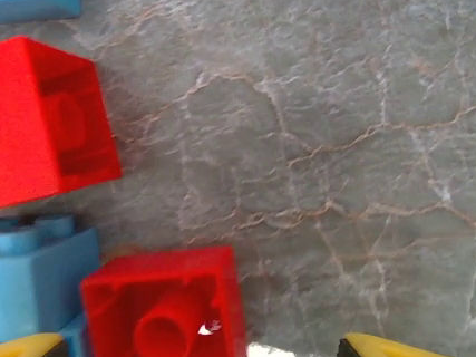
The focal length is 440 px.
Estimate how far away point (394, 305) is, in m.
0.11
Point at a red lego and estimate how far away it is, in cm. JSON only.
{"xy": [165, 310], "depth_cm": 9.5}
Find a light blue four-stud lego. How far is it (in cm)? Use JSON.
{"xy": [3, 285], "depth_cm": 9.1}
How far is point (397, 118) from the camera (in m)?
0.10
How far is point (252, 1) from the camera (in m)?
0.10
